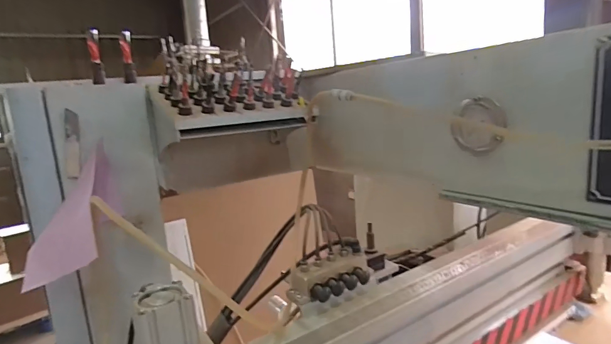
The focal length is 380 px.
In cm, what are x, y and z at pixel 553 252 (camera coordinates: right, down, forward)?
(53.6, 17.4, 82.5)

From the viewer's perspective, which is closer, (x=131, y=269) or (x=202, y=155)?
(x=131, y=269)

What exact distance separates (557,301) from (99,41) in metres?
1.06

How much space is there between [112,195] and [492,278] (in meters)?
0.67

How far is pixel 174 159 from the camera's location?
680mm

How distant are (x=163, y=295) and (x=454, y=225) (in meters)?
0.94

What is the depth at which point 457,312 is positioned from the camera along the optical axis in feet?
2.10

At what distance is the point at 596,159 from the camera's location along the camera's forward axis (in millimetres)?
401

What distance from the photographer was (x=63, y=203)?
22.60 inches

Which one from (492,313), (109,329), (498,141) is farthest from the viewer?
(492,313)

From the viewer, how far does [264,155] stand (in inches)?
31.21

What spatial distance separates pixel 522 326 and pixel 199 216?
1.29 m

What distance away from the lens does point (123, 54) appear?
65.5 cm

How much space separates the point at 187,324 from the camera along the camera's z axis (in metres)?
0.45

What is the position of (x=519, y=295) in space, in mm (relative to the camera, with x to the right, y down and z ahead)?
(427, 247, 760)

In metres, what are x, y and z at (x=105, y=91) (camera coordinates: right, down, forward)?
(-0.310, -0.124, 0.590)

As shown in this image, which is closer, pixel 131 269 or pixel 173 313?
pixel 173 313

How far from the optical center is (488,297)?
2.264ft

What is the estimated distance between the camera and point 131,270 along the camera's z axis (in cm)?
64.9

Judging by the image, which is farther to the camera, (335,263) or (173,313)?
(335,263)

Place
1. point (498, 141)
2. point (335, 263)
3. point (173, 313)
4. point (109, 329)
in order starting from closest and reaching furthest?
point (173, 313) < point (498, 141) < point (335, 263) < point (109, 329)

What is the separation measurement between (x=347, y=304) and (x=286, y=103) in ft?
1.11

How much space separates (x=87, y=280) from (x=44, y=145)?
8.73 inches
